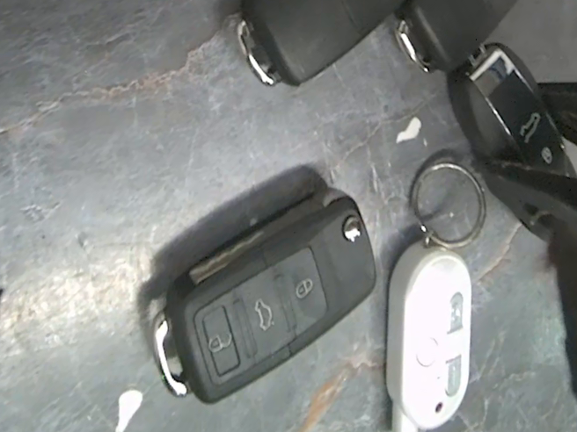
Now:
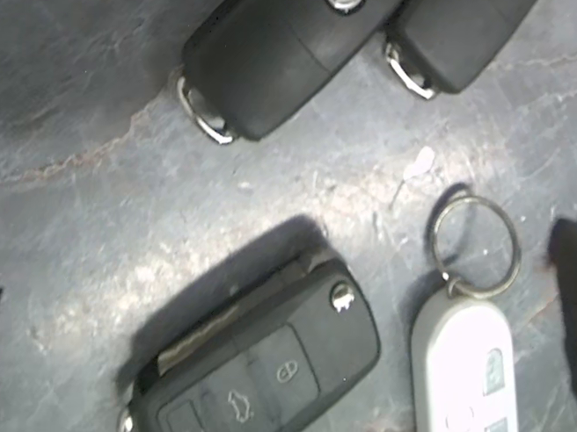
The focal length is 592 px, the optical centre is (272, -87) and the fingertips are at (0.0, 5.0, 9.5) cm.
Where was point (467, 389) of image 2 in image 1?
[435, 326]
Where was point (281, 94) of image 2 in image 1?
[322, 47]
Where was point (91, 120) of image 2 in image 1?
[155, 51]
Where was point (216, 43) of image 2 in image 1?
out of view
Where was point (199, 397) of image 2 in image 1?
[231, 303]
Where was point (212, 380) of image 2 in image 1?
[243, 289]
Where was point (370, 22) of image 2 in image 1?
out of view
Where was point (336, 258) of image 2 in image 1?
[347, 196]
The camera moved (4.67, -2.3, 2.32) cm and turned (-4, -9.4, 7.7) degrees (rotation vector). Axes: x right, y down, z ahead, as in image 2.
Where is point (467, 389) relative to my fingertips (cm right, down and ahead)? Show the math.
Same point in image 1: (435, 326)
Lens distortion: small
Corrected for the turn = (435, 326) rotated by (4, 9.4, -7.7) degrees = (589, 260)
Parallax in y = 260 - 389 = -129 px
Pixels from centre = 260 - (-87) = 347 px
Depth = (focal length · move down - pixels from centre · move ahead) / parallax = (592 · (-2.3) - 347 · 2.32) / (-129) = (-1361.6 - 805.04) / (-129) = -2166.64 / (-129) = 16.8 cm
Right of the camera ≈ 5.5 cm
Down from the camera ≈ 12.7 cm
Offset = (right, down, depth) - fingertips = (5.5, 12.7, 16.8) - (0.0, 5.0, 9.5) = (5.5, 7.7, 7.3) cm
Between the fingers? no
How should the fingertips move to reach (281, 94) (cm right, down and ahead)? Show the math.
Same point in image 1: (322, 47)
Lens distortion: small
Corrected for the turn = (322, 47) rotated by (4, 9.4, -7.7) degrees = (436, -7)
Parallax in x = 436 - 281 = 155 px
Pixels from centre = 436 - 272 = 164 px
Depth = (focal length · move right - pixels from centre · move ahead) / parallax = (592 · 4.67 - 164 · 2.32) / 155 = (2764.64 - 380.48) / 155 = 2384.16 / 155 = 15.4 cm
Right of the camera ≈ 0.2 cm
Down from the camera ≈ 4.4 cm
Offset = (right, down, depth) - fingertips = (0.2, 4.4, 15.4) - (0.0, 5.0, 9.5) = (0.2, -0.6, 5.9) cm
Between the fingers? no
